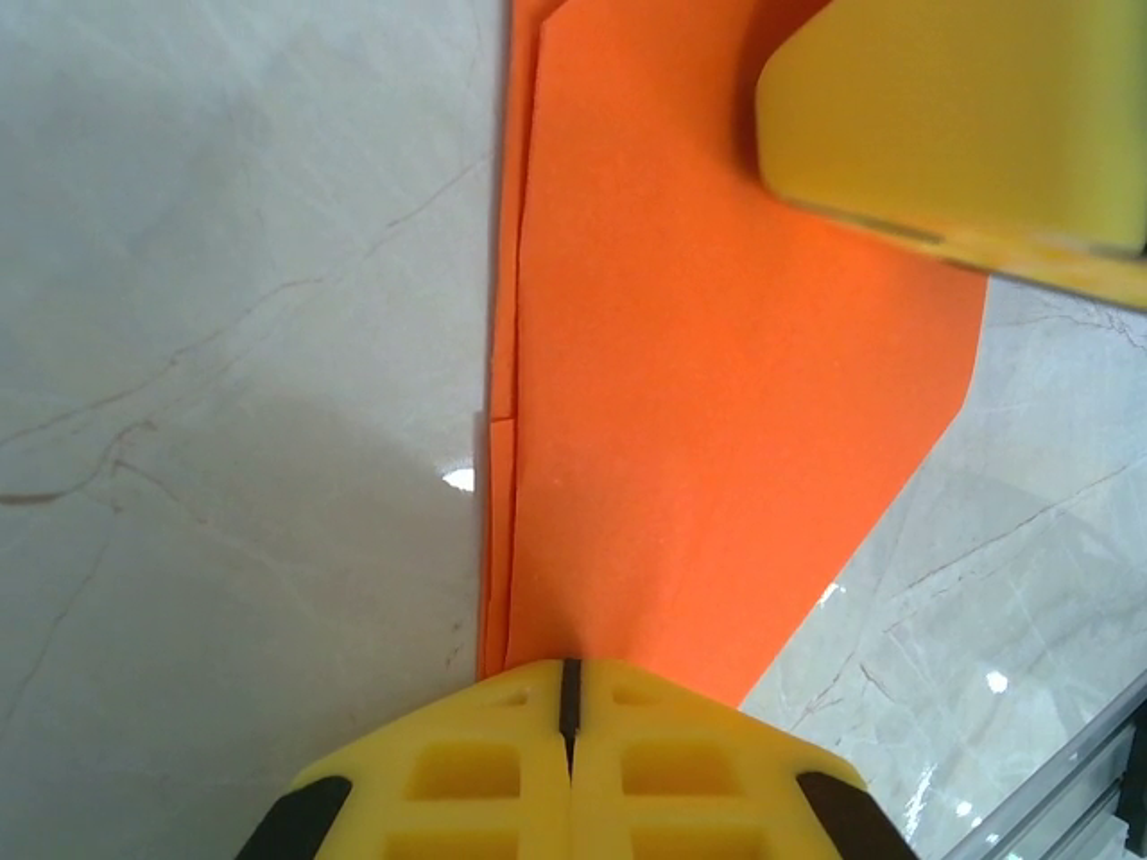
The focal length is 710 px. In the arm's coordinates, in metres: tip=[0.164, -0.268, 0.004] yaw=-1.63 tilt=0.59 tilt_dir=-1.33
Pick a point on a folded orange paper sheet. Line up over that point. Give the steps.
Folded orange paper sheet: pixel (717, 412)
Going straight down, the gripper lands at: (561, 691)
Gap right in the picture ≈ 0.023 m
Gap up in the picture ≈ 0.035 m
Picture right, in the arm's axes = (cos(yaw), sin(yaw)) = (cos(-1.63), sin(-1.63)) = (-0.059, -0.998)
Picture up, in the arm's axes = (-sin(yaw), cos(yaw)) = (0.998, -0.059)
Move = gap right · picture right + gap up · picture up = 0.023 · (-0.059, -0.998) + 0.035 · (0.998, -0.059) = (0.034, -0.025) m
Goal = tip + move = (0.164, -0.268) + (0.034, -0.025) = (0.198, -0.293) m
Length of the move = √(0.034² + (-0.025)²) = 0.042 m
Lined up already (within 0.02 m)? 0.042 ≥ 0.02, so no
